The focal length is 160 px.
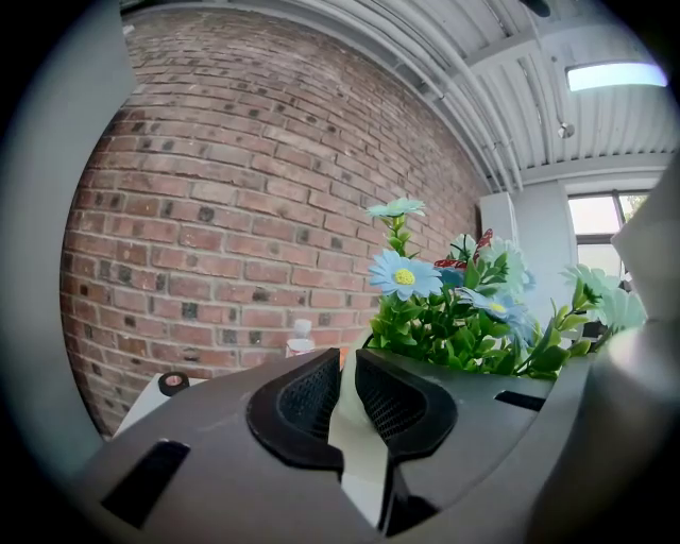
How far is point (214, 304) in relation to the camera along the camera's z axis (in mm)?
326

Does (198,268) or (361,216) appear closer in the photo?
(198,268)

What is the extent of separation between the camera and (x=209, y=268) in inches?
12.60

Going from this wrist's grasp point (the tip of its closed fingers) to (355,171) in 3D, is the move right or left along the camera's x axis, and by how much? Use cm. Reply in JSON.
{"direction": "right", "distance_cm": 3.6}

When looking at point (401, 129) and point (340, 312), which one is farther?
point (401, 129)

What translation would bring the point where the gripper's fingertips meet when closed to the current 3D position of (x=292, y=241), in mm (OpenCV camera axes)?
(-145, -135, 312)

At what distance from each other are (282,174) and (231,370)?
553 mm

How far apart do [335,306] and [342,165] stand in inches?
18.66

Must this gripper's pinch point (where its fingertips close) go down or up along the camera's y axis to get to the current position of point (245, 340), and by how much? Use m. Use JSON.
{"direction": "down", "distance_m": 0.125}

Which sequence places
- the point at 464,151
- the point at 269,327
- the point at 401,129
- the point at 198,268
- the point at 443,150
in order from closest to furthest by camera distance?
the point at 198,268, the point at 269,327, the point at 401,129, the point at 443,150, the point at 464,151

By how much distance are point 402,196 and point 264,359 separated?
787mm

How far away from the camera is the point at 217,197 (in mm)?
318

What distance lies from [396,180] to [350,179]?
25.2 cm

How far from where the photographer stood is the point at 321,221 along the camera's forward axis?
46.3cm

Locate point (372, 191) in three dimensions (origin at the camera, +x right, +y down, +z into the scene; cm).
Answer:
(10.9, -29.8, 55.6)

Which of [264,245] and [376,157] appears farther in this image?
[376,157]

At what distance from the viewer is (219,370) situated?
0.323 m

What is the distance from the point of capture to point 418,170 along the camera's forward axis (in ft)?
2.328

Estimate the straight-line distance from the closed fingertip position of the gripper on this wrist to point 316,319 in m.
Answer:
0.373

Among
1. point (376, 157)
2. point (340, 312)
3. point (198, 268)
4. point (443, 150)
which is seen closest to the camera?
point (198, 268)

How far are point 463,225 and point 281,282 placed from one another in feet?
4.137

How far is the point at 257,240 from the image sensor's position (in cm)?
37.6

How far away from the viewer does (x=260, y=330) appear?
383 mm

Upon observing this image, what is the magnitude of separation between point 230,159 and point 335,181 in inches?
12.42

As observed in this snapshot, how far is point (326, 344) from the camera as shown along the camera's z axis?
0.479 meters

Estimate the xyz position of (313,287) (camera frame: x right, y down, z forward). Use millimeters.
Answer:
(-84, 45, 456)

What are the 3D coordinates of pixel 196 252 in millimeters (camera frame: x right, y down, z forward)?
(-348, -46, 302)
